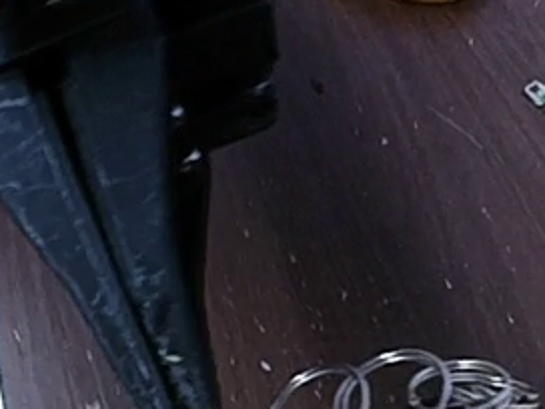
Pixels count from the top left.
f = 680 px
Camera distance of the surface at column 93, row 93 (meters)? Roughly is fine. 0.13
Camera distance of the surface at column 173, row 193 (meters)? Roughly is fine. 0.13
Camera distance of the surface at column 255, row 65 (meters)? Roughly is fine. 0.17
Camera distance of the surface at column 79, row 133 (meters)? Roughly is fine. 0.13
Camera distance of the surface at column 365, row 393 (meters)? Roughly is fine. 0.38
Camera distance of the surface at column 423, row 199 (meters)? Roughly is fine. 0.47
